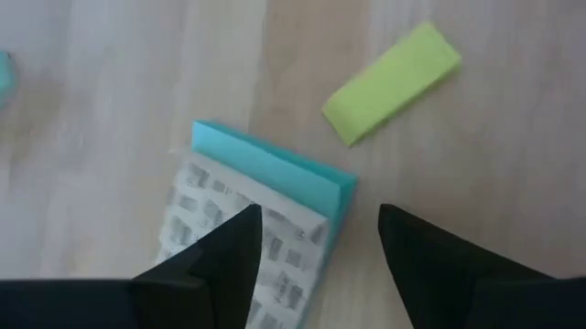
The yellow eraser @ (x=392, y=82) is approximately 20mm in width.
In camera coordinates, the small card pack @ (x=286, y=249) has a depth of 114mm.
